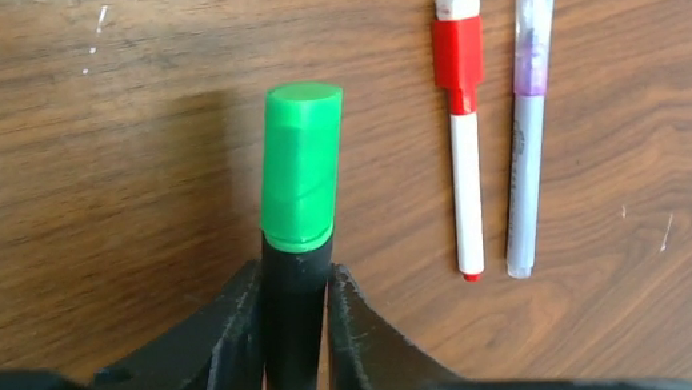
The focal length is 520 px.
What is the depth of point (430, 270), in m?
0.209
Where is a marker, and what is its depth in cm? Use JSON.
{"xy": [458, 32], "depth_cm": 17.4}
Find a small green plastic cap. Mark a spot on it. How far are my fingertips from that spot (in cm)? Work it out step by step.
Where the fingertips would meet: pixel (297, 276), depth ≈ 14.8 cm
Small green plastic cap: pixel (304, 111), depth ≈ 10.5 cm
Forward = object depth − fingertip depth = 10.5 − 14.8 = -4.3 cm
Right of the fingertips ≈ 0.4 cm
Down from the fingertips ≈ -4.0 cm
Total distance = √(forward² + right² + down²) = √((-4.3)² + 0.4² + (-4.0)²) = 5.9 cm
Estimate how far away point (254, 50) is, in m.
0.148
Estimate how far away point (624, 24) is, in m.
0.244
